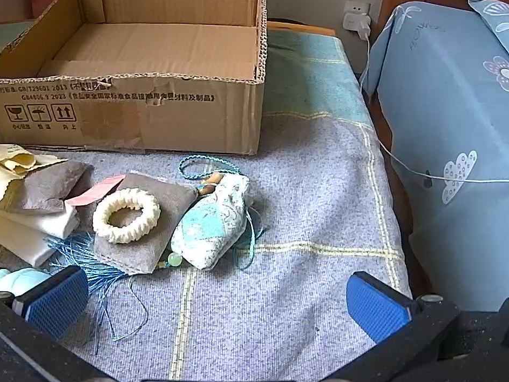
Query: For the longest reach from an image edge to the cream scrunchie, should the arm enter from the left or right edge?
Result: right
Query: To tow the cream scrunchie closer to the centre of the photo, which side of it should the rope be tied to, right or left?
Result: right
